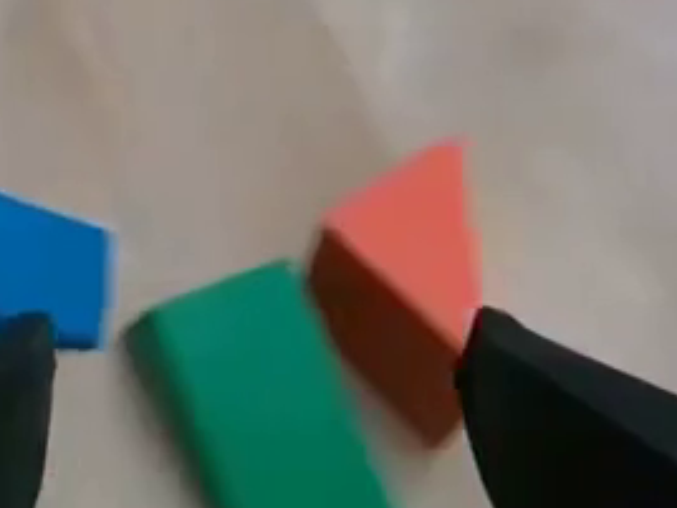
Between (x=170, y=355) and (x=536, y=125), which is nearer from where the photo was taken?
(x=170, y=355)

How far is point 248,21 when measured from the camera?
0.767 ft

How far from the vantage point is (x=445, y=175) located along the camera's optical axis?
0.17 metres

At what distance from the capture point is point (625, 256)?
8.31 inches

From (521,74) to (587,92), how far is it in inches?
0.75

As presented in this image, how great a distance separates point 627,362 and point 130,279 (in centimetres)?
10.8

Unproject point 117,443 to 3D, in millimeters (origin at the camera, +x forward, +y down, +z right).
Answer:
(148, 35, -41)

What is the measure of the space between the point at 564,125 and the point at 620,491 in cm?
17.1

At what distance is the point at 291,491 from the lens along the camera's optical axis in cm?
13.9

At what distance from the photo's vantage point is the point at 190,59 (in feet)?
0.71

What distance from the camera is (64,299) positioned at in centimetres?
15.6

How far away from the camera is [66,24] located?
0.21 m

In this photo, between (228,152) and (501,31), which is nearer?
(228,152)

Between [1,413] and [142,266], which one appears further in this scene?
[142,266]

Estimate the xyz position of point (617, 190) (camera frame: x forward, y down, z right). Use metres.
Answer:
(0.226, -0.017, 0.070)

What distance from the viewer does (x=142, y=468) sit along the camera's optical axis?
0.481 feet
